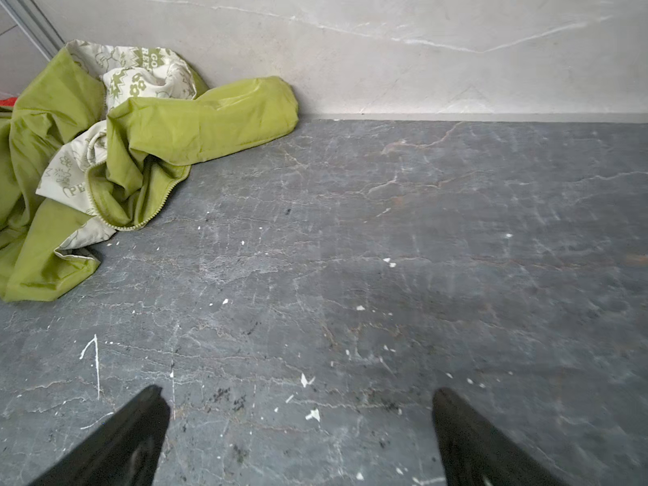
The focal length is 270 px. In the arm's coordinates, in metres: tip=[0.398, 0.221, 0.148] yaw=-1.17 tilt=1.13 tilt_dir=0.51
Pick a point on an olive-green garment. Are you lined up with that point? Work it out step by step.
Olive-green garment: at (204, 118)
Where the gripper would land if lowered vertically: (338, 431)
Error right in the picture ≈ -0.141 m
Error up in the picture ≈ 0.332 m
Picture right, in the arm's axes = (cos(yaw), sin(yaw)) = (cos(-1.17), sin(-1.17)) = (0.390, -0.921)
Picture up, in the arm's axes = (-sin(yaw), cos(yaw)) = (0.921, 0.390)
Move = error right × picture right + error up × picture up = -0.141 × (0.390, -0.921) + 0.332 × (0.921, 0.390) = (0.251, 0.259) m
New position = tip + move = (0.398, 0.221) + (0.251, 0.259) = (0.649, 0.480) m
Distance to move = √(0.251² + 0.259²) = 0.361 m
Lined up (within 0.02 m)? 0.361 ≥ 0.02, so no
